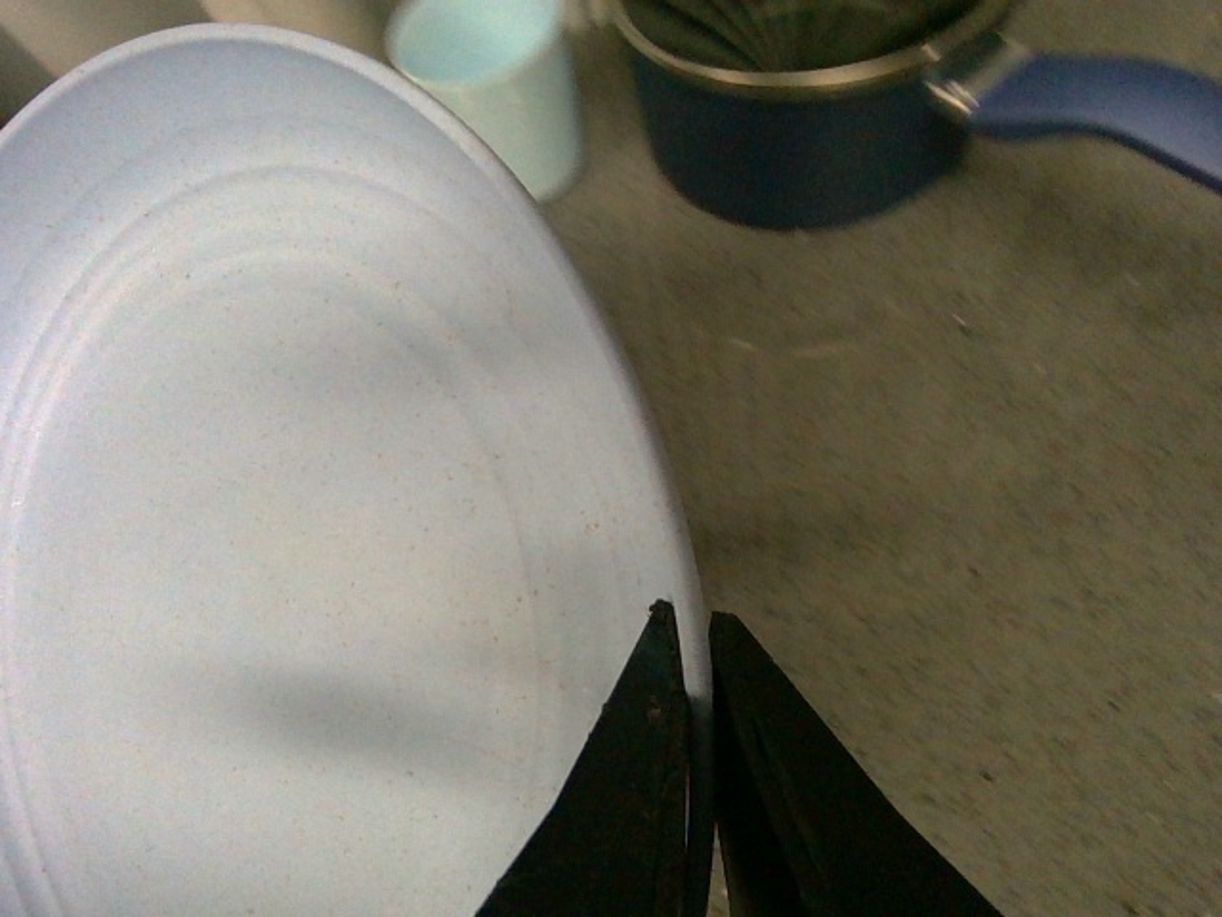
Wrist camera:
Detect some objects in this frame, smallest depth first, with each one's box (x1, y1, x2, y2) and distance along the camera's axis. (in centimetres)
1. dark blue saucepan: [613, 0, 1222, 227], 29.0 cm
2. light blue cup: [386, 0, 582, 201], 34.7 cm

